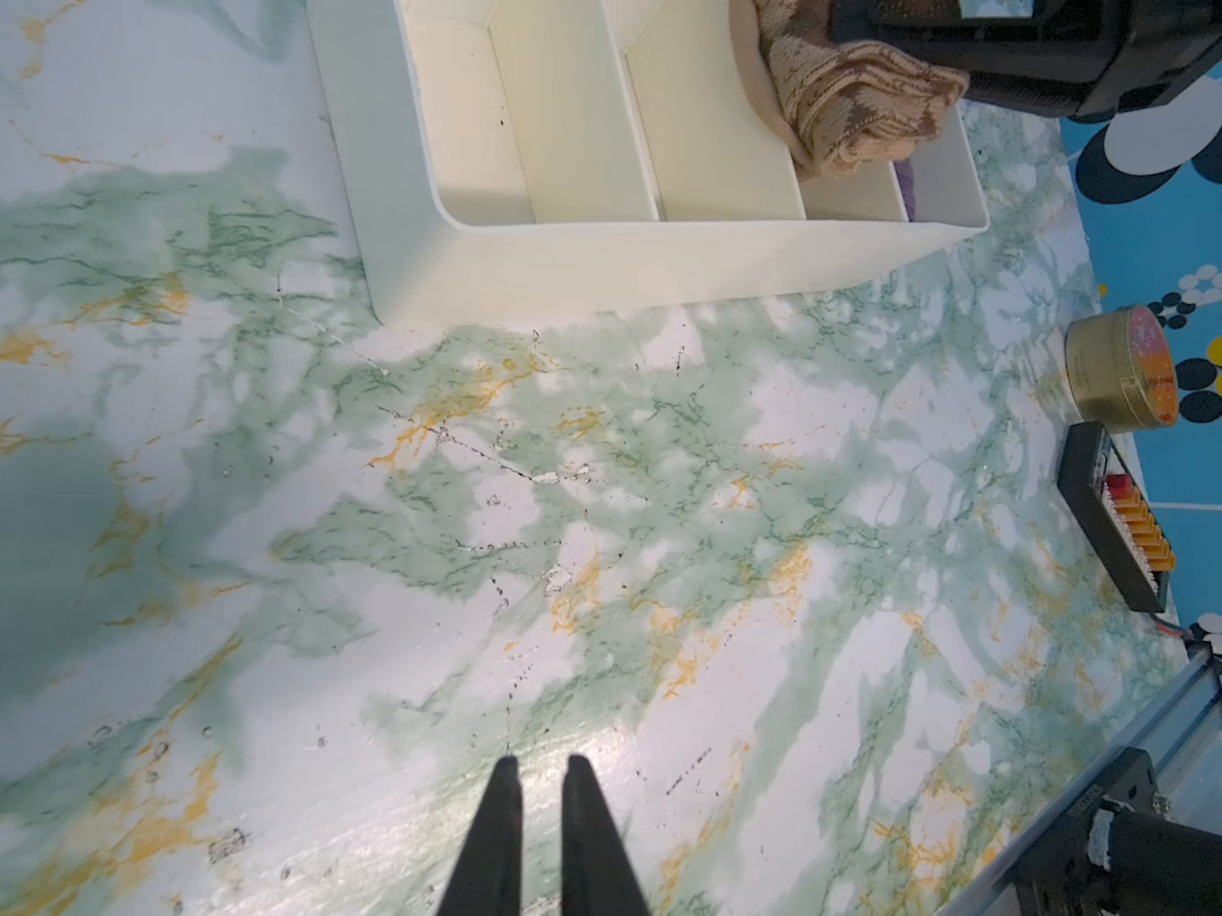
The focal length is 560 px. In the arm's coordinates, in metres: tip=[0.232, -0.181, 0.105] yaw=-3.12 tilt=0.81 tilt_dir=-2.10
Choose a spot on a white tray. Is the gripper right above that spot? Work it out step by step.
White tray: pixel (568, 172)
Spot straight below the gripper: (384, 693)
Error right in the image ≈ 0.053 m
Error up in the image ≈ 0.171 m
Image right, in the arm's axes = (cos(yaw), sin(yaw)) = (cos(-3.12), sin(-3.12)) = (-1.000, -0.022)
Image up, in the arm's axes = (-sin(yaw), cos(yaw)) = (0.022, -1.000)
Move = error right × image right + error up × image up = 0.053 × (-1.000, -0.022) + 0.171 × (0.022, -1.000) = (-0.049, -0.172) m
New position = tip + move = (0.232, -0.181) + (-0.049, -0.172) = (0.183, -0.353) m
Length of the move = √((-0.049)² + (-0.172)²) = 0.179 m
Lined up (within 0.02 m)? 0.179 ≥ 0.02, so no
